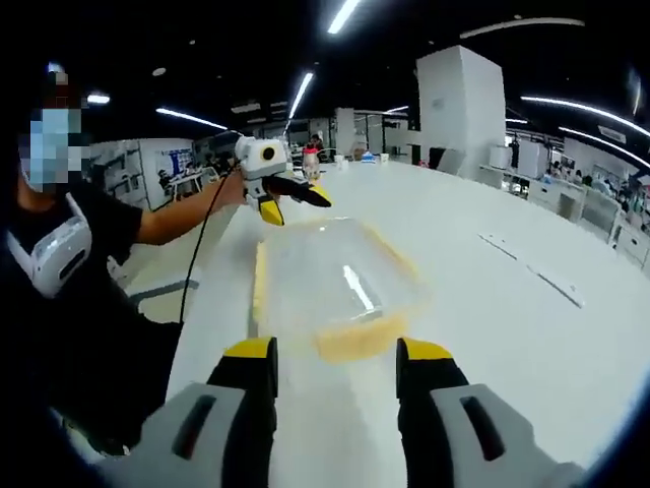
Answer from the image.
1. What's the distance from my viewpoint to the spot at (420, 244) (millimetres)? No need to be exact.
It's roughly 392 mm from the lens.
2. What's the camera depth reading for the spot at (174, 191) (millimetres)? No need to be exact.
Estimated at 4215 mm.
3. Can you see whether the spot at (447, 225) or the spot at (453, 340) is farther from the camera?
The spot at (447, 225) is further.
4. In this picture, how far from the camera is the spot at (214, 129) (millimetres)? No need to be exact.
Estimated at 5197 mm.
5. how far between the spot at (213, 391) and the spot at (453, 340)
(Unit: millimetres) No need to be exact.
I'd say 222 mm.
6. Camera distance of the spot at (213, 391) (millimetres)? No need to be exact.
Maybe 53 mm.
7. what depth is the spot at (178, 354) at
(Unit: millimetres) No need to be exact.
About 183 mm.
